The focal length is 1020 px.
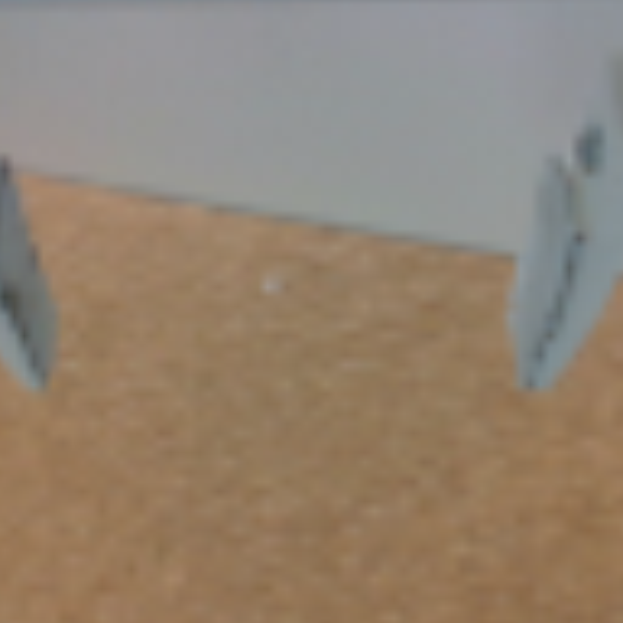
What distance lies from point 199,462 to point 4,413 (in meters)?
0.097

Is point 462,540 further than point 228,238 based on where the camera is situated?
No

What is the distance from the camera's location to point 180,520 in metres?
0.405

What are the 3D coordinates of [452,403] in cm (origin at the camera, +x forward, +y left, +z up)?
(41.1, -5.7, -3.7)

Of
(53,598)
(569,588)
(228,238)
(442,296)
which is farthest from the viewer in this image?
(228,238)

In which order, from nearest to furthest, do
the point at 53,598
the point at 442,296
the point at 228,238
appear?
the point at 53,598 < the point at 442,296 < the point at 228,238

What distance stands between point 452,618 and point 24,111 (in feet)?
1.136

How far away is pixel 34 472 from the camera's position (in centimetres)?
43.2

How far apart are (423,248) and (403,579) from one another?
6.03 inches

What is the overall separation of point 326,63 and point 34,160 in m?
0.180

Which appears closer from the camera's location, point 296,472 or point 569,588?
point 569,588

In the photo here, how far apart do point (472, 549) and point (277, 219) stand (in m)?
0.189

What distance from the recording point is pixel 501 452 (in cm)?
39.4

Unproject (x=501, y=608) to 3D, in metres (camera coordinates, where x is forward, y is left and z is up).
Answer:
(0.360, -0.067, -0.105)

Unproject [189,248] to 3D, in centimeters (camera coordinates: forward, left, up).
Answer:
(48.7, 5.8, 3.0)

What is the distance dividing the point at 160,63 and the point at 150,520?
226 millimetres

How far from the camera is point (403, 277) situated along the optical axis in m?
0.452

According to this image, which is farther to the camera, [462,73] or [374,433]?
[462,73]

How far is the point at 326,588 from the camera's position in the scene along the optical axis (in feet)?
1.237

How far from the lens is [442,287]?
1.457 ft

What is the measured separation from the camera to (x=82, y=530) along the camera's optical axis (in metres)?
0.411

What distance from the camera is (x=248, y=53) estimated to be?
48.3 cm

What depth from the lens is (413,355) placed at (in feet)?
1.403
